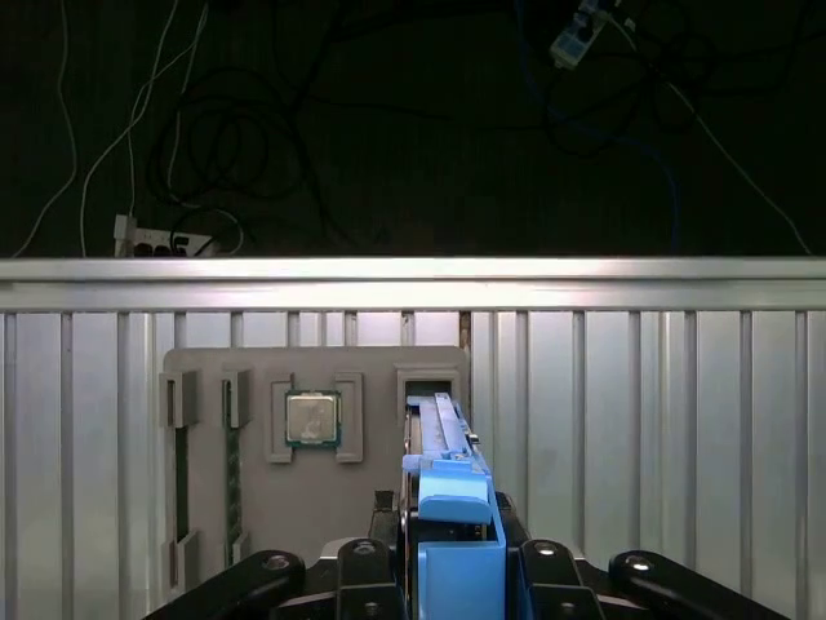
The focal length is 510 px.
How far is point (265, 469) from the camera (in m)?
0.346
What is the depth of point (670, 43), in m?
1.187
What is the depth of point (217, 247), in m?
1.186
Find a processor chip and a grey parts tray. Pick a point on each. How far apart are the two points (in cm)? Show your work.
Processor chip: pixel (314, 416), depth ≈ 33.5 cm
Grey parts tray: pixel (253, 485), depth ≈ 34.6 cm
Offset across the image ≈ 6.6 cm
Depth offset = 34.6 - 33.5 = 1.1 cm
Total distance = √(offset across the image² + depth offset²) = √(6.6² + 1.1²) = 6.7 cm
